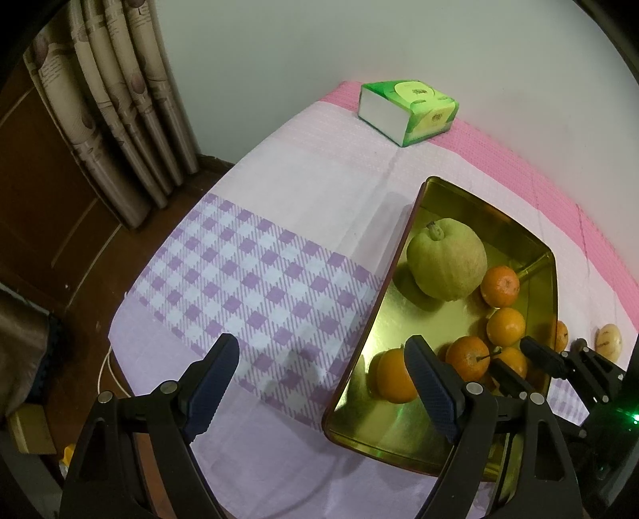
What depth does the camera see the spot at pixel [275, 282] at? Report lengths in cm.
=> 21.2 centimeters, roughly.
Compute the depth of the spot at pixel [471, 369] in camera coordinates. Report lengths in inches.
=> 6.1 inches from the camera.
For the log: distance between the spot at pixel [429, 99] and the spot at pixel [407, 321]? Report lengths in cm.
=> Looks like 31.4 centimeters.
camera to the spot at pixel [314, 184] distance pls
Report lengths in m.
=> Looks like 0.262 meters.
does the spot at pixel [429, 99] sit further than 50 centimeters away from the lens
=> No
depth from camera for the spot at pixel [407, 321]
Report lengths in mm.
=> Depth: 200 millimeters.
